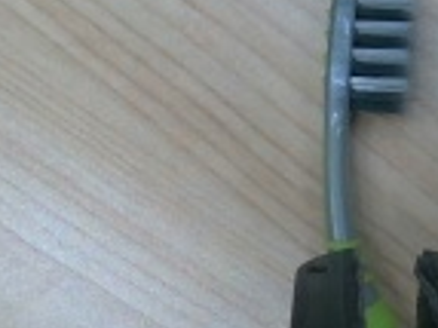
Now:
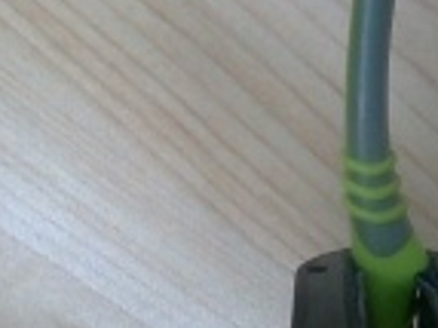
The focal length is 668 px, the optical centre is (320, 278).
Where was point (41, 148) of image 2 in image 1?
[64, 150]
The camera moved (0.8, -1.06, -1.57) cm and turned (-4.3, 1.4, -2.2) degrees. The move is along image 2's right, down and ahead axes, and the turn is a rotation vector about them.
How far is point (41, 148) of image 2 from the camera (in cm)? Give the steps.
Same point in image 1: (64, 150)
Lens distortion: small
Without the rotation = (64, 150) rotated by (4.3, -1.4, 2.2) degrees = (46, 85)
Disparity in y = 85 - 148 = -63 px
Pixels from centre = 85 - 278 = -193 px
Depth = (focal length · move down - pixels from centre · move ahead) / disparity = (668 · (-1.06) - (-193) · (-1.57)) / (-63) = (-708.08 - 303.01) / (-63) = -1011.09 / (-63) = 16.0 cm
